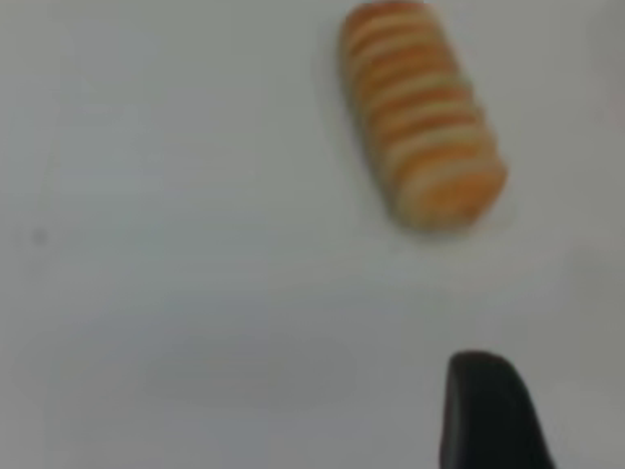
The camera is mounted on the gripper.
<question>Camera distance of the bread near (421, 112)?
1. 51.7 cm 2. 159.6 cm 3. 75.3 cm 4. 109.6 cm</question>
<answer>1</answer>
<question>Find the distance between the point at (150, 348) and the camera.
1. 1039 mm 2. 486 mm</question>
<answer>2</answer>
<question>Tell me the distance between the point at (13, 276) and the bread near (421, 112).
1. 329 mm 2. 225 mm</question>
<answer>2</answer>
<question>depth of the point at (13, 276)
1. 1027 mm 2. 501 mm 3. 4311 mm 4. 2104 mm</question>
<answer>2</answer>
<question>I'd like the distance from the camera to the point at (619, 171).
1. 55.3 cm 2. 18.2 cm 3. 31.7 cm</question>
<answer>1</answer>
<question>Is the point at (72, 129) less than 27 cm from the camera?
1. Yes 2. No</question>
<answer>2</answer>
